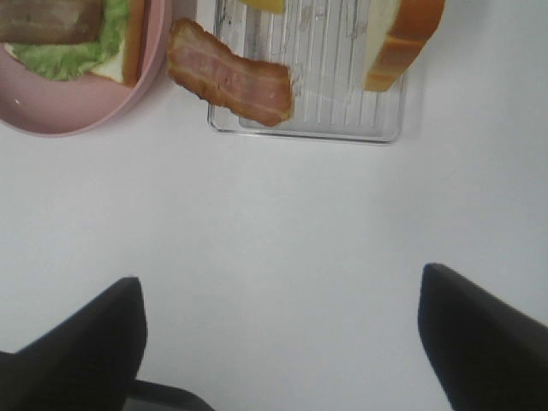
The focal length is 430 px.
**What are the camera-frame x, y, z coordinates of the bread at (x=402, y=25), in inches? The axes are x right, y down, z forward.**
(2.4, -3.1, 8.2)

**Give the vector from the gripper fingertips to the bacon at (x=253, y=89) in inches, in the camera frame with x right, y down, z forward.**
(-0.6, -4.3, 8.3)

